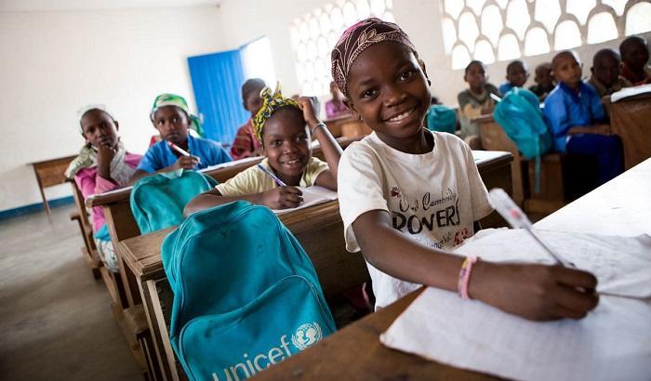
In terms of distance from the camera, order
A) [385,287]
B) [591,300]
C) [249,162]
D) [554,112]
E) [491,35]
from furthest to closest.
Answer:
[491,35], [554,112], [249,162], [385,287], [591,300]

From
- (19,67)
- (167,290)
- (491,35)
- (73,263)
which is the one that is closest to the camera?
(167,290)

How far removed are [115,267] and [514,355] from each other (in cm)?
227

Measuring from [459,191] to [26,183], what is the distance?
28.6 ft

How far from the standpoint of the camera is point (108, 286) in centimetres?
280

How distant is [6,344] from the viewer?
2.41 metres

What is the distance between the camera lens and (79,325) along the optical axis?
251cm

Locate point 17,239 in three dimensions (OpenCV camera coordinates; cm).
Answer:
(-377, 60, 546)

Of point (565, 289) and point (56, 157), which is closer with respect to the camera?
point (565, 289)

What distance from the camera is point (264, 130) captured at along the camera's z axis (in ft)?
5.40

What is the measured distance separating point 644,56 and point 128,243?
3.91m

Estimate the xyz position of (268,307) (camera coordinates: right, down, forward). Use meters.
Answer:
(-0.13, 0.26, 0.99)

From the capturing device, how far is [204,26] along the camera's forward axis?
9.48 meters

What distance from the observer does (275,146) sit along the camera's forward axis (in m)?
1.62

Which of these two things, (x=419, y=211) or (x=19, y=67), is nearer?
(x=419, y=211)

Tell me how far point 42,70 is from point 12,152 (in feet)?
4.94

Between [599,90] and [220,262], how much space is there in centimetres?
338

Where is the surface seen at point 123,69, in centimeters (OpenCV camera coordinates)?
(-383, -230, 845)

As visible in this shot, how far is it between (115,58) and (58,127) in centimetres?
168

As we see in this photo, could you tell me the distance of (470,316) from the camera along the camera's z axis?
454 millimetres

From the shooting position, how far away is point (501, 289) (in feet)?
1.47

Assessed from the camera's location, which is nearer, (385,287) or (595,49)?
(385,287)

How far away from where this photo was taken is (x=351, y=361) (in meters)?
0.42
